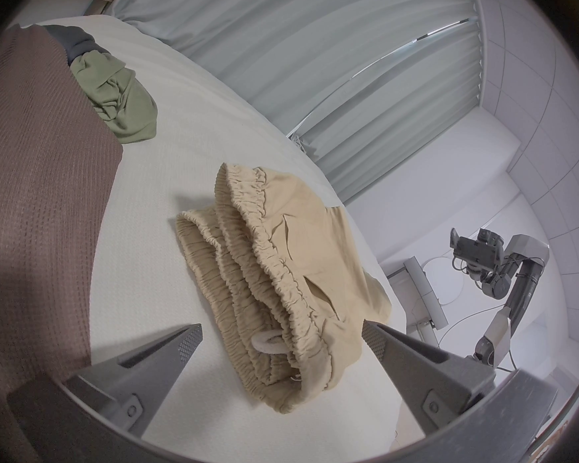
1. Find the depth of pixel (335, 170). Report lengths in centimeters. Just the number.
177.6
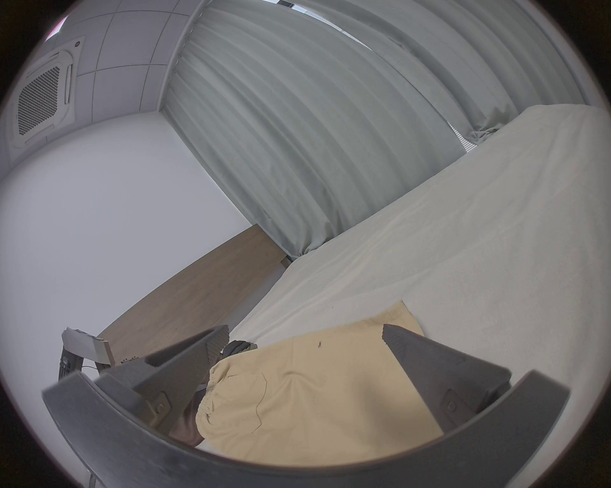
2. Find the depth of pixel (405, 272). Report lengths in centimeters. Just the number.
31.5
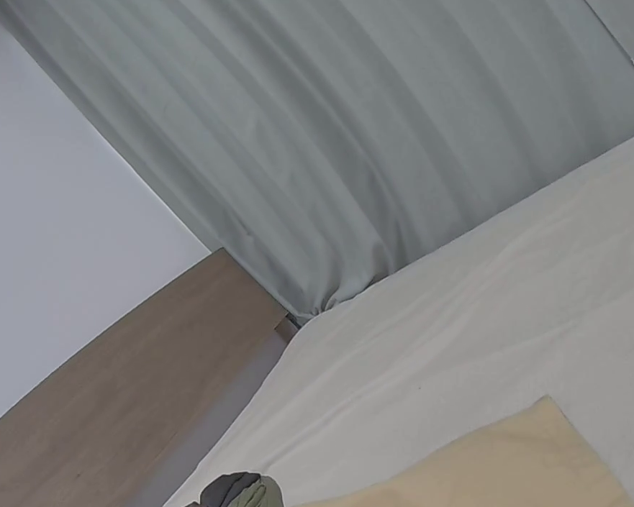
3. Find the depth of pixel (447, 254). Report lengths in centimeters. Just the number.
105.3
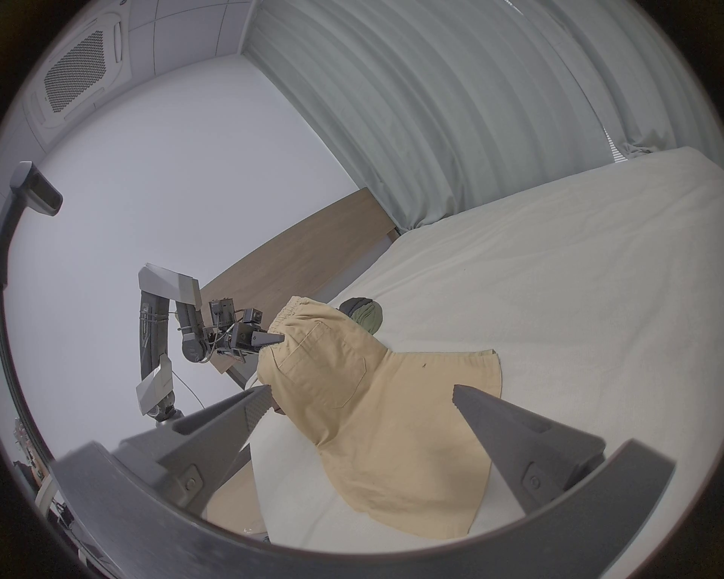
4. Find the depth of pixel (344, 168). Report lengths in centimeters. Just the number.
138.2
